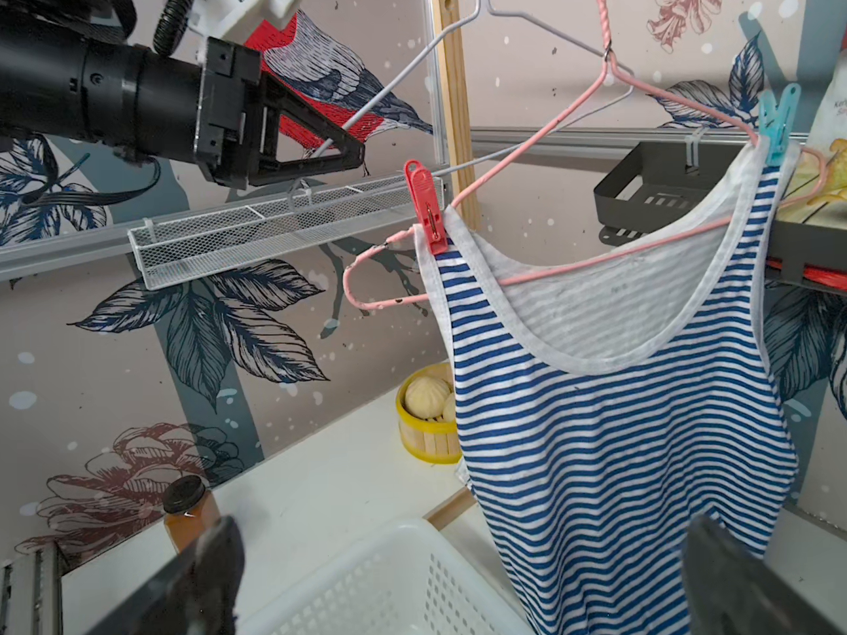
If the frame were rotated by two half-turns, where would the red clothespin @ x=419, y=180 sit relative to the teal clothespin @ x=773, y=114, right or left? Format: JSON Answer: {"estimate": "left"}
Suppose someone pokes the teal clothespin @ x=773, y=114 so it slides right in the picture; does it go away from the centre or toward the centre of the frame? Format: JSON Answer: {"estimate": "away from the centre"}
